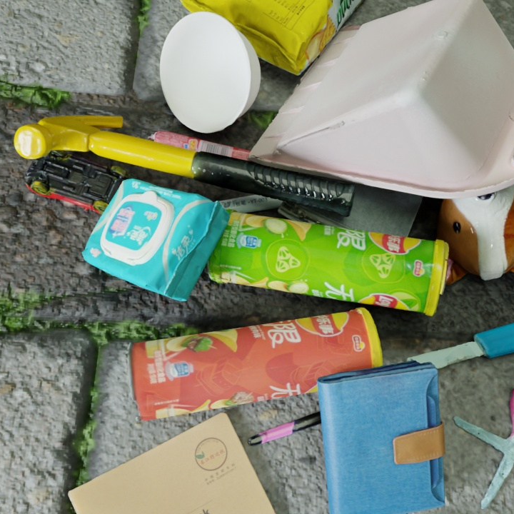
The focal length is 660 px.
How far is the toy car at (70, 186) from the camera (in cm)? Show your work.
Edges: (29, 166), (115, 193)
True size ≈ 8.8 cm
Apparent size = sqrt((115 - 29)^2 + (193 - 166)^2) = 90 px
Depth = focal length * true size / apparent size = 660 * 8.8 / 90 = 64.5 cm
